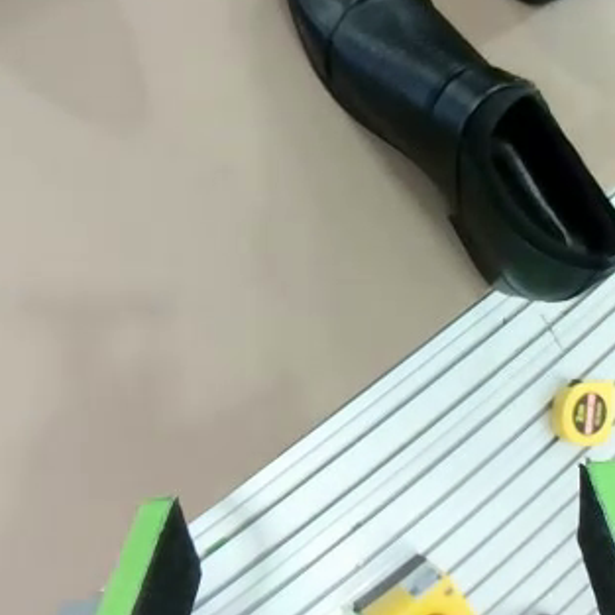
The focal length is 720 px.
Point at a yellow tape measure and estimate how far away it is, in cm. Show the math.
Position in the image: (586, 409)
Edges: (582, 382), (582, 447)
Size in the image = 447 - 382 = 65 px
Physical size ≈ 5.9 cm
Depth = focal length × physical size / size in the image = 720 × 5.9 / 65 = 65.4 cm
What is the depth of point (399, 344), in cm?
43.5
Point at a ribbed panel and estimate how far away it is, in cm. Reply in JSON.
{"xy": [529, 384], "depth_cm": 62.8}
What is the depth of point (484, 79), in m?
0.359
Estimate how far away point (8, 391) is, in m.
0.354
